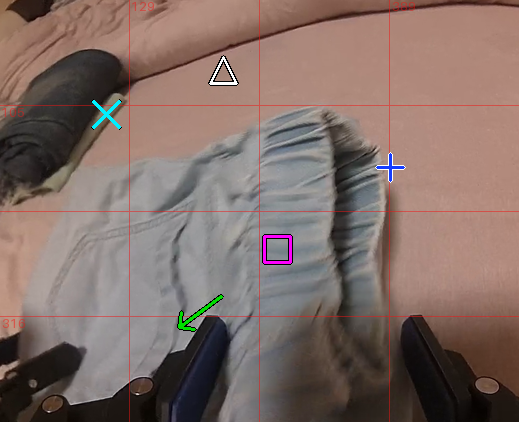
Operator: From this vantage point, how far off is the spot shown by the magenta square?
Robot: 4.4 inches
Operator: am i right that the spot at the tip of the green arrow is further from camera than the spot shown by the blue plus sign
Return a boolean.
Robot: False
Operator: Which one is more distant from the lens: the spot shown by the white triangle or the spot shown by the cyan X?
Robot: The spot shown by the cyan X
